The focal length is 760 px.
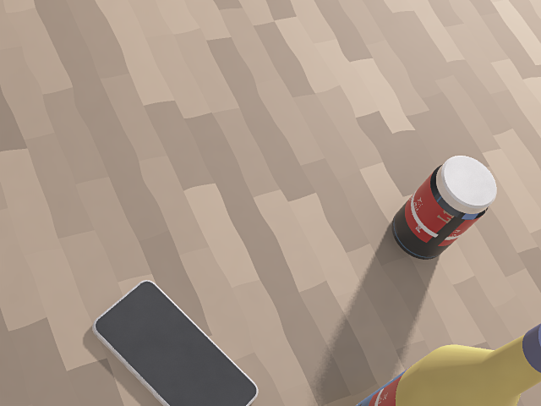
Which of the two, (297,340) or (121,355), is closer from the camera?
(121,355)

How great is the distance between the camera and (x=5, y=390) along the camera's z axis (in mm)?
637

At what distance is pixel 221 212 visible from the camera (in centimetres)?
78.2

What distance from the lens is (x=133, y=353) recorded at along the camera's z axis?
675mm

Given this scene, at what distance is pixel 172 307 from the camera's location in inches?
27.84

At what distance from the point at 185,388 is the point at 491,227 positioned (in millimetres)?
409

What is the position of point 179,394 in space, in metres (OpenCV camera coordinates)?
(-0.080, 0.168, 0.669)

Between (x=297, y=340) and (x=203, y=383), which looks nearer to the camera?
(x=203, y=383)

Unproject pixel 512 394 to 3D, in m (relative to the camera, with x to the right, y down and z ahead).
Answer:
(0.156, 0.124, 0.491)

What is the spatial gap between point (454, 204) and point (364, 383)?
0.193m

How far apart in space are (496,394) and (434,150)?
1.498ft

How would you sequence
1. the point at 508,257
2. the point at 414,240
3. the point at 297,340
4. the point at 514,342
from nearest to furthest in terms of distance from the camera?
1. the point at 514,342
2. the point at 297,340
3. the point at 414,240
4. the point at 508,257

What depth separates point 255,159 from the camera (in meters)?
0.827

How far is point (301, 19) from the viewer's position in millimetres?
952

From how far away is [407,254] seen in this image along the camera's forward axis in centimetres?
82.3

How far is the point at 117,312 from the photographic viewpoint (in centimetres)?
68.9

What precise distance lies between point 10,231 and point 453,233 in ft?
1.412

